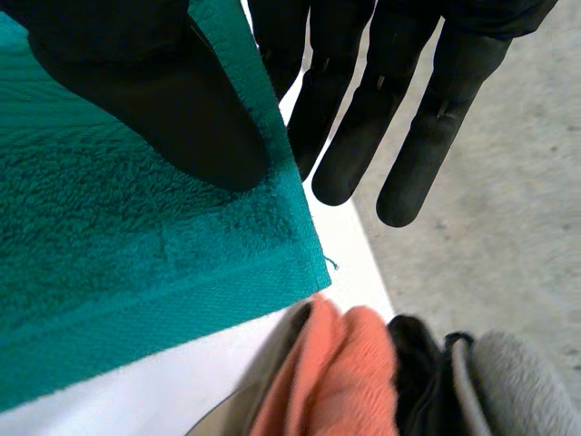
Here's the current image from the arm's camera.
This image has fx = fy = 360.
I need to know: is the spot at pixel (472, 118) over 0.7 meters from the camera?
No
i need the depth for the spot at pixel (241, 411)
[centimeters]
About 20.3 centimeters
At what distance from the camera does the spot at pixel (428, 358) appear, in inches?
About 9.2 inches
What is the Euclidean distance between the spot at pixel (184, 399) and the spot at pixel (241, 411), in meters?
About 0.036 meters
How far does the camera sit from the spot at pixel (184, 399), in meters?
About 0.186 meters
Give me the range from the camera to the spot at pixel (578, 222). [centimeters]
About 43.9 centimeters
